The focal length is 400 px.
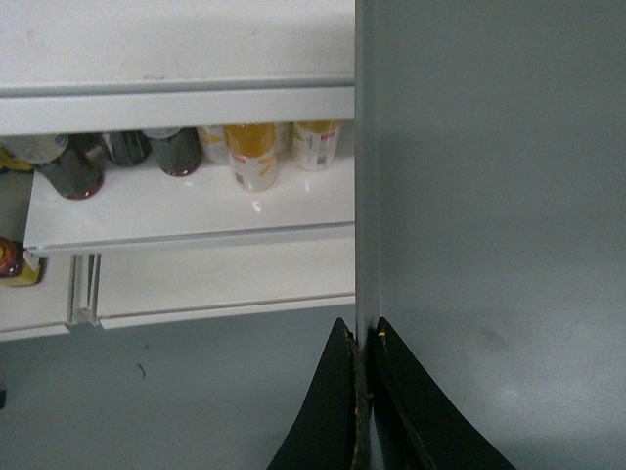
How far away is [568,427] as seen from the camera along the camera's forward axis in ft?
0.342

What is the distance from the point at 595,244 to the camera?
120 millimetres

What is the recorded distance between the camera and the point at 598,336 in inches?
4.42

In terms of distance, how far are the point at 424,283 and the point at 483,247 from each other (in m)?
0.021

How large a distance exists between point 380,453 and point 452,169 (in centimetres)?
8.0

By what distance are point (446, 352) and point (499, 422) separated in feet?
0.073

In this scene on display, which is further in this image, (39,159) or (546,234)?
(39,159)

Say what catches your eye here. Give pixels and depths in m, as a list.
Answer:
- tray [489,196]: 0.118 m

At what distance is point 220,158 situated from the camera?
0.570 metres

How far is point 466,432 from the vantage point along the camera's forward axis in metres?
0.064

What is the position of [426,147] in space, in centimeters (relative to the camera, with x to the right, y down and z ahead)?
(3.1, -2.9, 11.9)

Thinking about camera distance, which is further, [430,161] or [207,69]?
[207,69]

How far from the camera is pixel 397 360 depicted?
0.081 meters

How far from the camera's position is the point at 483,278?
0.369ft

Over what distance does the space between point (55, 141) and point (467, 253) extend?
503 mm

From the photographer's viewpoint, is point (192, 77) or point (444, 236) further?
point (192, 77)

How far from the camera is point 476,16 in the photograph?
0.453 ft

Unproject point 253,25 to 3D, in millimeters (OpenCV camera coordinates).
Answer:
(-54, -168, 303)
